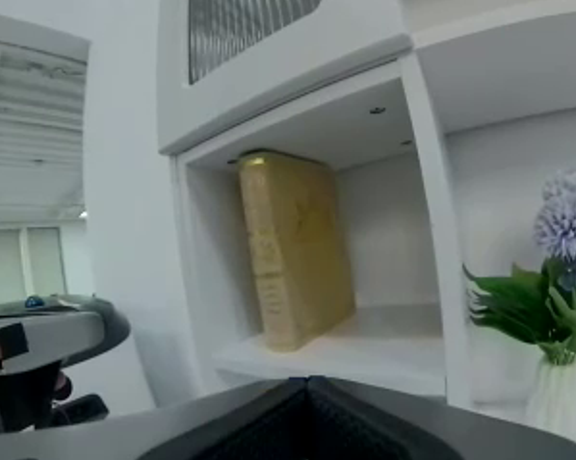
Query: quick q: the spot at pixel (x=243, y=401) under 50 millimetres from the cam?
Result: no
Query: How far away from the viewer does the spot at pixel (x=316, y=162) sit, in mm?
Result: 387 millimetres
Query: Distance to the spot at pixel (x=122, y=54) exceeds distance to the spot at pixel (x=517, y=60) by how much, in mm?
Result: 810 millimetres
Query: farther from camera: the spot at pixel (x=573, y=295) or the spot at pixel (x=218, y=149)?
Result: the spot at pixel (x=218, y=149)
Query: Give me the depth of the spot at pixel (x=461, y=29). Answer in mm.
Result: 156 millimetres
